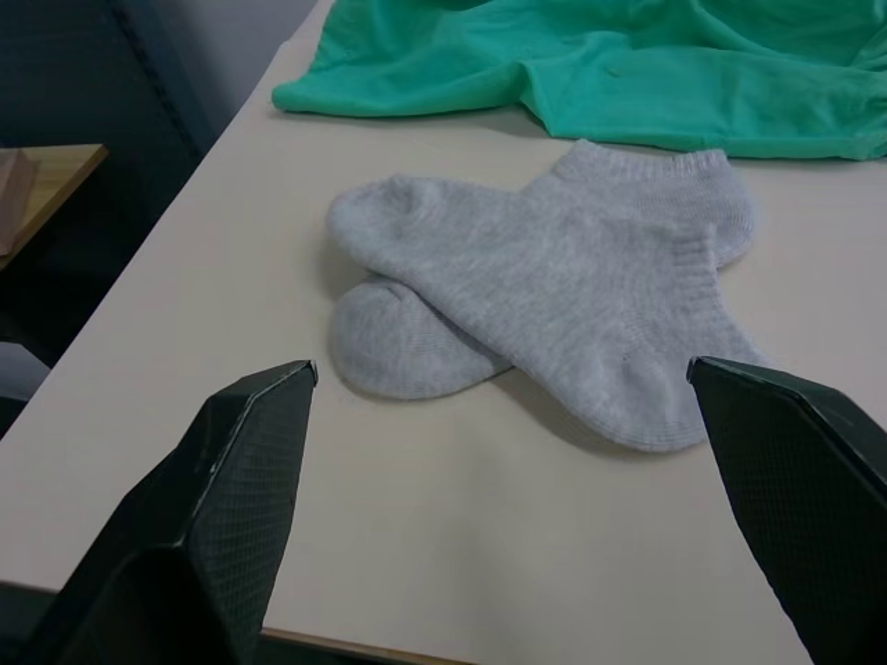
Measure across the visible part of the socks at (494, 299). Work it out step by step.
Real size ≈ 14.8 cm
Edge pixels: (337, 303), (720, 294)
Size in pixels = √((720 − 337)² + (303 − 294)²) = 383 px
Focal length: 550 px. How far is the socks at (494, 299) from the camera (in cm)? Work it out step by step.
Depth = focal length × real size ÷ size in pixels = 550 × 14.8 ÷ 383 = 21.3 cm
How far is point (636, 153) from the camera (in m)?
0.287
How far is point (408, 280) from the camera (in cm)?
22.2
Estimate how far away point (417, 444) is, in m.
0.182
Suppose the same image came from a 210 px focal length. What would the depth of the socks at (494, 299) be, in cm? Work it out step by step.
Depth = focal length × real size ÷ size in pixels = 210 × 14.8 ÷ 383 = 8.1 cm
